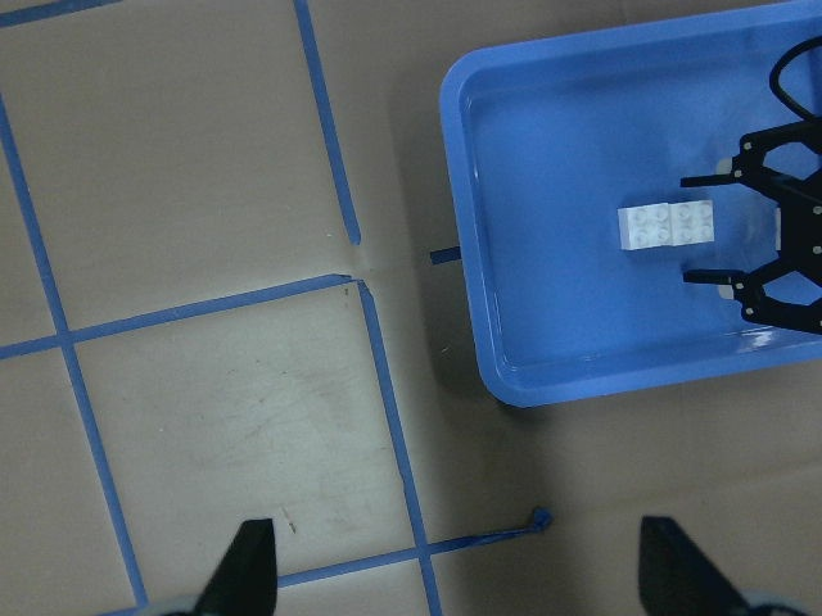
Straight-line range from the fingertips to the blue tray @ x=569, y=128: 38 centimeters.
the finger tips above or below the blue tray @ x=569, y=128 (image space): Below.
